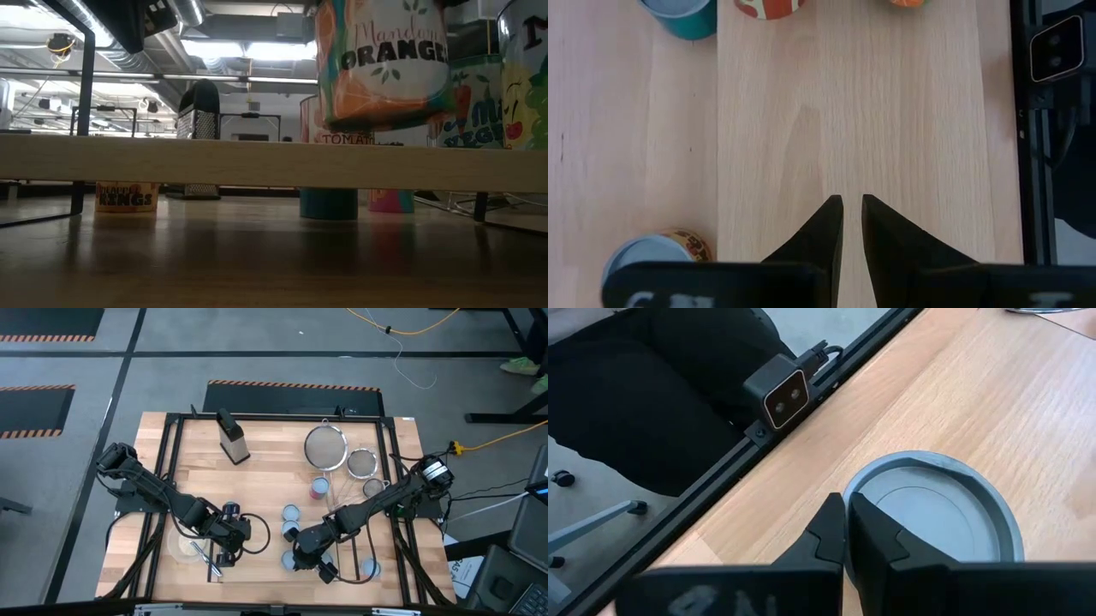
Hey, is the hand aimed at the shelf board at pixel (847, 102) to within about 5 cm? yes
Estimate how much forward motion is left before the fingertips come level with the shelf board at pixel (847, 102). 10.4 cm
